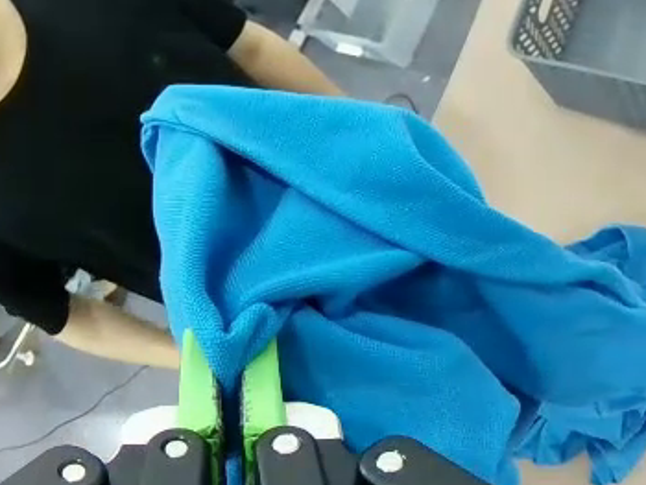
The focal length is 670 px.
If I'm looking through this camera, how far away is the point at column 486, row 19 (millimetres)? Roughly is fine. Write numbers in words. Eight hundred twenty-three millimetres.
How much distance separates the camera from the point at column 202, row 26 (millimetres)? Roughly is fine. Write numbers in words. Seven hundred nineteen millimetres.
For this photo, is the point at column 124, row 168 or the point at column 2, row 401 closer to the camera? The point at column 124, row 168.
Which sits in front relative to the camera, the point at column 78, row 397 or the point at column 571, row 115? The point at column 571, row 115.
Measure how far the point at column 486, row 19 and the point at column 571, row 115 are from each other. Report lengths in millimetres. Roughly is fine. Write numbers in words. One hundred ninety millimetres.
